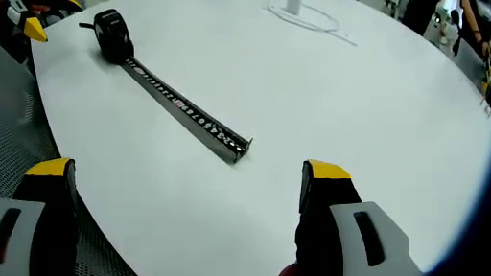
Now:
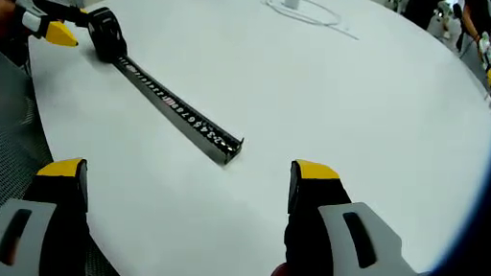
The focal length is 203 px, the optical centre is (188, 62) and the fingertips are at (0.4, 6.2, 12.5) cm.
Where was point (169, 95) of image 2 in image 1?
[178, 97]
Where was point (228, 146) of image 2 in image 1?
[237, 146]
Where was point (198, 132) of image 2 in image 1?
[208, 133]
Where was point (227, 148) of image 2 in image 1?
[236, 148]
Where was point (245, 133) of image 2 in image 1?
[253, 134]
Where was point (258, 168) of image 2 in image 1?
[266, 167]
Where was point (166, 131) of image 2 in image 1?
[174, 132]
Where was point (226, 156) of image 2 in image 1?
[236, 156]
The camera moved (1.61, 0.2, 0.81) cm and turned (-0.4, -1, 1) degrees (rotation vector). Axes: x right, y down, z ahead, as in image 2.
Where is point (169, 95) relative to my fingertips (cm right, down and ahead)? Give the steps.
Same point in image 1: (178, 97)
Lens distortion: small
With the camera's turn undone = (178, 97) rotated by (0.4, 1, -1) degrees = (182, 96)
Shift in x = 182 - 169 = 13 px
Pixels from centre = 182 - 188 = -6 px
Depth = (focal length * move right - pixels from centre * move ahead) / shift = (203 * 1.61 - (-6) * 0.81) / 13 = (326.83 - (-4.86)) / 13 = 331.69 / 13 = 25.5 cm
Right of the camera = (x - centre x) * depth / focal length = (169 - 188) * 25.5 / 203 = -2.4 cm
Down from the camera = (y - centre y) * depth / focal length = (95 - 62) * 25.5 / 203 = 4.1 cm
Offset = (right, down, depth) - fingertips = (-2.4, 4.1, 25.5) - (0.4, 6.2, 12.5) = (-2.8, -2.1, 13.0) cm
Between the fingers? no
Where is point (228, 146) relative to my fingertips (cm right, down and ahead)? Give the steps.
Same point in image 1: (237, 146)
Lens distortion: too large to triangulate
Estimated depth: about 18.0 cm
Right of the camera: about 3.8 cm
Down from the camera: about 8.0 cm
Offset = (right, down, depth) - fingertips = (3.8, 8.0, 18.0) - (0.4, 6.2, 12.5) = (3.4, 1.8, 5.5) cm
Between the fingers? no
